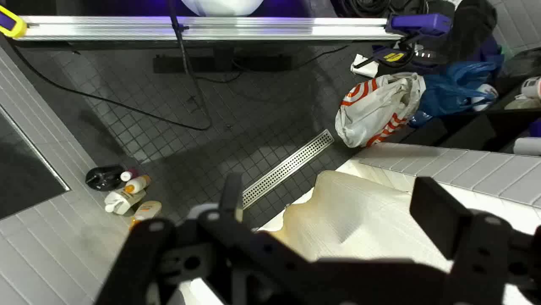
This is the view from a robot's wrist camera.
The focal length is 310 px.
[request] Is the white bag @ (376, 112) more distant from the camera than 2 m?
A) Yes B) No
[reply] B)
[request] What's the depth to the perforated drain @ (287, 168)?
A) 9.52 m B) 2.76 m C) 1.49 m D) 5.12 m
[reply] C)
[request] Which sits further from the lens, the dark floor @ (203, 148) or point (209, 269)?
A) the dark floor @ (203, 148) B) point (209, 269)
[reply] A)
[request] How far is the blue bag @ (450, 95) from where the picture was taken?
A) 0.64 m B) 1.26 m
[reply] B)
